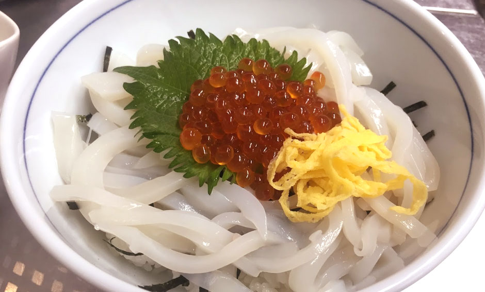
camera-nearest of the green shiso leaf at (176, 92) and the squid sashimi strip at (186, 259):
The squid sashimi strip.
depth to the black seaweed strip at (122, 250):
16.6 centimetres.
measured depth of the shredded egg crepe at (338, 169):
16.3 centimetres.
the spot at (313, 135) distance from viewpoint:
16.9 centimetres.
